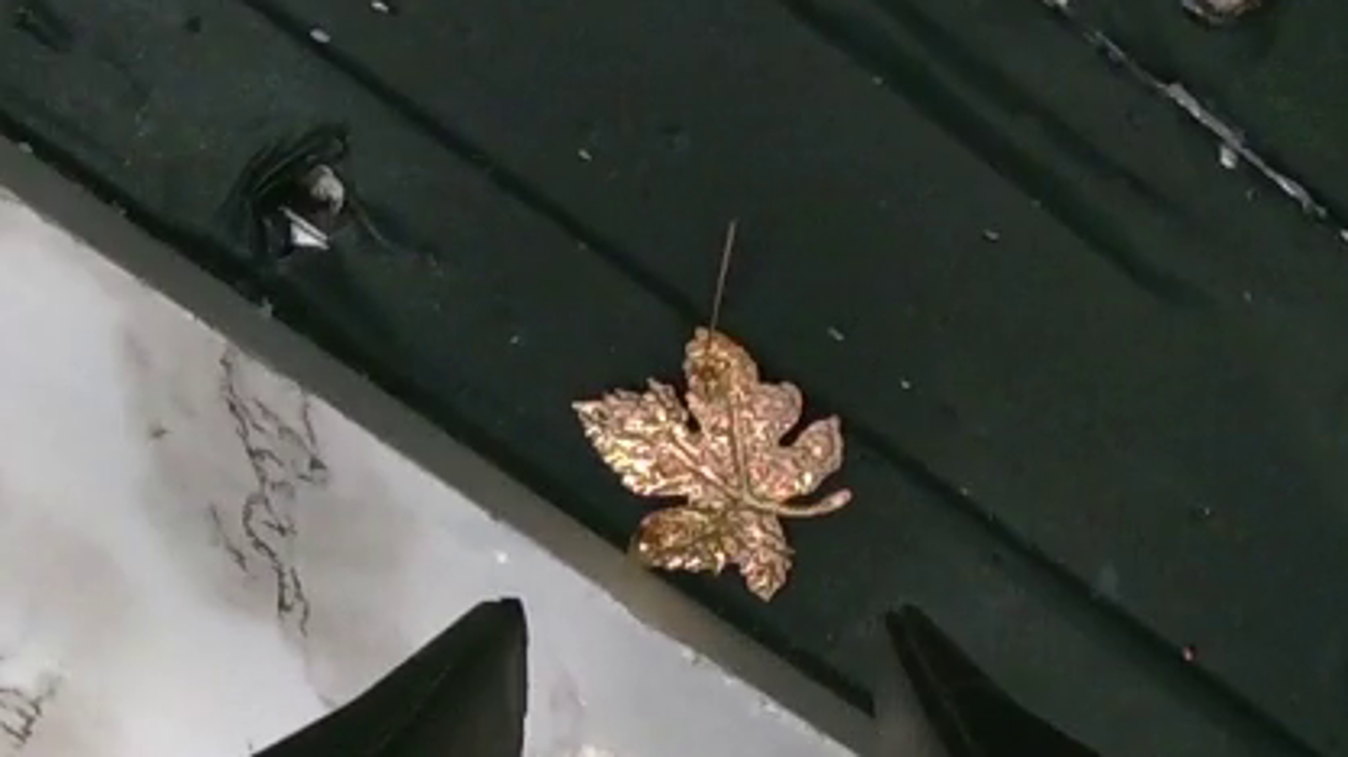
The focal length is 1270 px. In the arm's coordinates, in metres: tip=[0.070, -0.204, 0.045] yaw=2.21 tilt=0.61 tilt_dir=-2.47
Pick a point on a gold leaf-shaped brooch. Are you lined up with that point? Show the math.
Gold leaf-shaped brooch: pixel (719, 460)
Going straight down, the gripper lands at: (714, 535)
Offset right in the image ~ 0.000 m
Offset up in the image ~ 0.012 m
Image right, in the arm's axes = (cos(yaw), sin(yaw)) = (cos(2.21), sin(2.21)) = (-0.597, 0.803)
Image up, in the arm's axes = (-sin(yaw), cos(yaw)) = (-0.803, -0.597)
Move = offset right * image right + offset up * image up = 0.000 * (-0.597, 0.803) + 0.012 * (-0.803, -0.597) = (-0.010, -0.007) m
Goal = tip + move = (0.070, -0.204) + (-0.010, -0.007) = (0.060, -0.211) m
Length of the move = sqrt((-0.010)**2 + (-0.007)**2) = 0.012 m
Lined up (within 0.02 m)? 0.012 < 0.02, so yes
